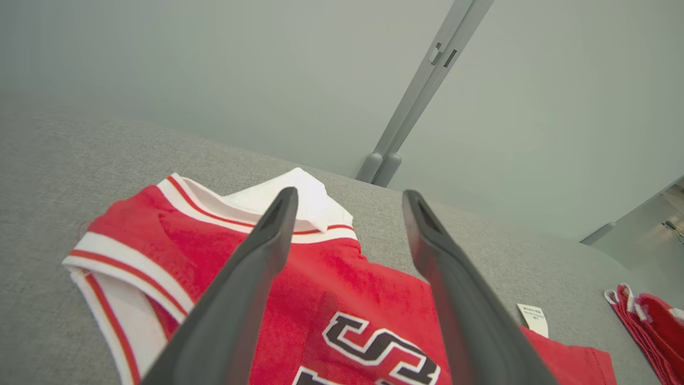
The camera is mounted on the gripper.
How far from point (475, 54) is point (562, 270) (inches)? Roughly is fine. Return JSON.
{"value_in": 16}

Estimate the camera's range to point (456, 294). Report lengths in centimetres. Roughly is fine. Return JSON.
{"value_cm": 7}

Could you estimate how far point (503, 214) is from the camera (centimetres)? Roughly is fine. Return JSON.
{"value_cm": 88}

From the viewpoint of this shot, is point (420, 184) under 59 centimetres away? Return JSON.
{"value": false}

